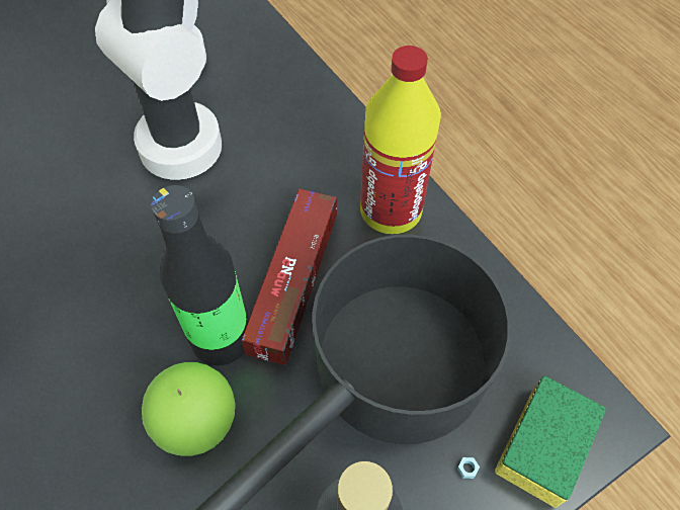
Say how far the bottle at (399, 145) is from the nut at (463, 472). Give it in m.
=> 0.296
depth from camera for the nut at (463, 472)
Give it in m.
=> 0.596
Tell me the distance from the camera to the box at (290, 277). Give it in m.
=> 0.664
